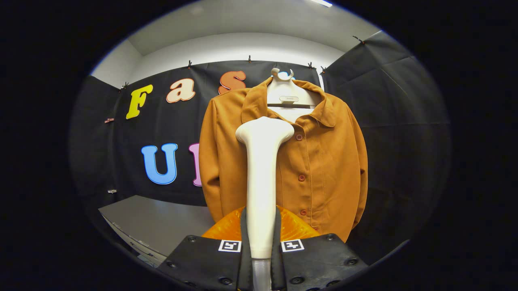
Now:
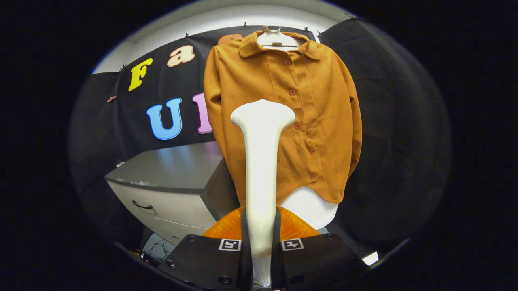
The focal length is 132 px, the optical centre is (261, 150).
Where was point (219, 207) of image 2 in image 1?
hidden
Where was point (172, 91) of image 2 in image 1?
[169, 133]
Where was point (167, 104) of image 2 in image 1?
[162, 148]
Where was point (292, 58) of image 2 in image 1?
[305, 129]
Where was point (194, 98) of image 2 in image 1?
[190, 148]
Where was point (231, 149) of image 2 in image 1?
hidden
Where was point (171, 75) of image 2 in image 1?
[169, 113]
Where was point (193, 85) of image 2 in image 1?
[190, 132]
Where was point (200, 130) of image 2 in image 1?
[195, 182]
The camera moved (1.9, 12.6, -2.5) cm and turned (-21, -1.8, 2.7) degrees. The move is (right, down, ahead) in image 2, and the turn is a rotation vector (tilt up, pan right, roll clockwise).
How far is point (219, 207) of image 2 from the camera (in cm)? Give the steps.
Same point in image 1: hidden, so can't triangulate
Estimated depth ≈ 24.7 cm
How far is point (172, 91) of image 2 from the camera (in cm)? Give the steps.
Same point in image 1: (169, 133)
Lens distortion: too large to triangulate
Estimated depth ≈ 68.3 cm
